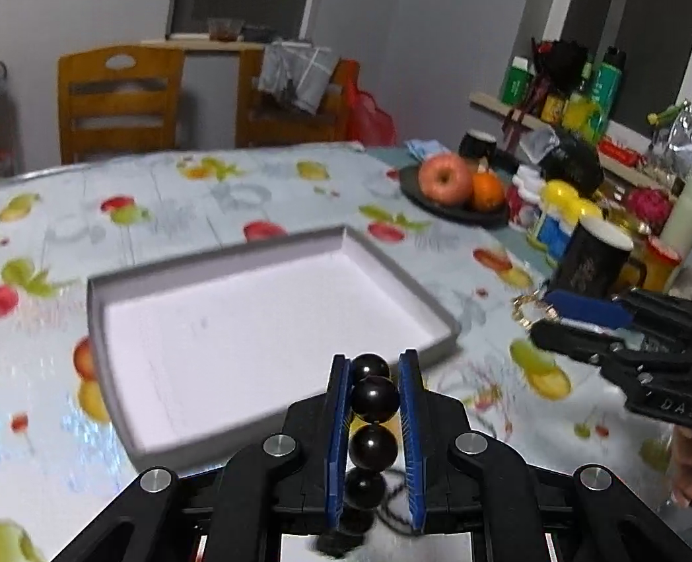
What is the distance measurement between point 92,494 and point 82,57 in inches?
49.04

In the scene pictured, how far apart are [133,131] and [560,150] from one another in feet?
3.880

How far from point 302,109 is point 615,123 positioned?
3.259 feet

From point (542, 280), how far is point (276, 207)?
397mm

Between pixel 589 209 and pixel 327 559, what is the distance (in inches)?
21.86

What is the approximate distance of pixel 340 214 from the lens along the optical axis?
0.584 m

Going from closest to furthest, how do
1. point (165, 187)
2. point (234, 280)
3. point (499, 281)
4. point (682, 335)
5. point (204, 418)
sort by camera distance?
point (682, 335) → point (204, 418) → point (234, 280) → point (499, 281) → point (165, 187)

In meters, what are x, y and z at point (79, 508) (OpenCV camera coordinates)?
(-0.178, 0.149, 0.193)

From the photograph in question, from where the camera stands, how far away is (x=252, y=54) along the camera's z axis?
1.148 metres

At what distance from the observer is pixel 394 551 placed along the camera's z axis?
0.717 ft

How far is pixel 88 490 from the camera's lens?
20.5cm

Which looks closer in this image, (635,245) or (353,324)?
(353,324)

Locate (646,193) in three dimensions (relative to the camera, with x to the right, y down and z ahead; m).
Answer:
(0.575, -0.166, 0.611)

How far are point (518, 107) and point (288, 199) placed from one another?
0.841 metres

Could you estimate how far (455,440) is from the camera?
7.6cm

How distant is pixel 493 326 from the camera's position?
431 millimetres

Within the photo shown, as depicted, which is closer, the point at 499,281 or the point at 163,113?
the point at 499,281

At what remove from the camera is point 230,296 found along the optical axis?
392 mm

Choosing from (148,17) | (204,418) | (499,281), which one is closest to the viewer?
(204,418)

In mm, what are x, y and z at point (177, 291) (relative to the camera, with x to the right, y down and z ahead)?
(-168, 11, 381)

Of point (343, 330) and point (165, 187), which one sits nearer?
point (343, 330)

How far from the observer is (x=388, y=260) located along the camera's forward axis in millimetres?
432

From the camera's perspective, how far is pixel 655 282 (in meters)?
0.422
